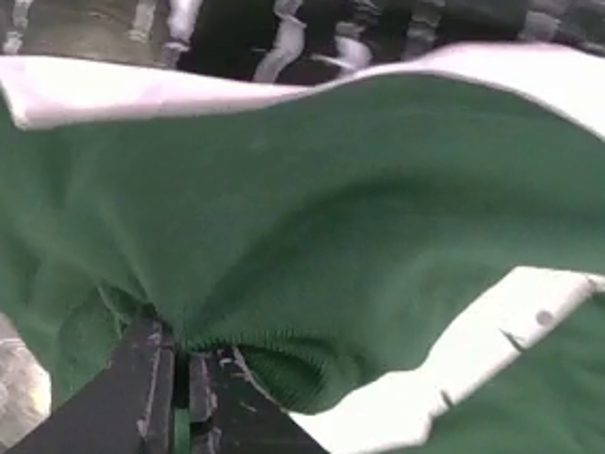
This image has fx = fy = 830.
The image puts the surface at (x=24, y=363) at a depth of 36 cm.
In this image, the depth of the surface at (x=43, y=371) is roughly 36 cm.
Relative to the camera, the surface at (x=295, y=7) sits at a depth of 32 cm.
